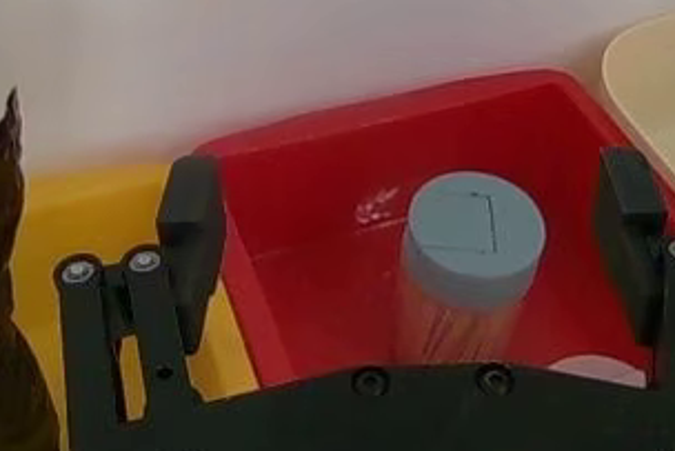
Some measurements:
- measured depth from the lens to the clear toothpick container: 31.0 cm
